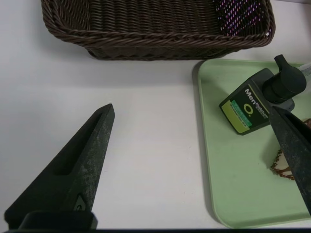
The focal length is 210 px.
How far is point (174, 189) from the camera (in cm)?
29.5
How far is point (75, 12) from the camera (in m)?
0.29
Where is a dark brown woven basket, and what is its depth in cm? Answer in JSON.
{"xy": [149, 35], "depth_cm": 25.0}
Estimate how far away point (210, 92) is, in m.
0.35
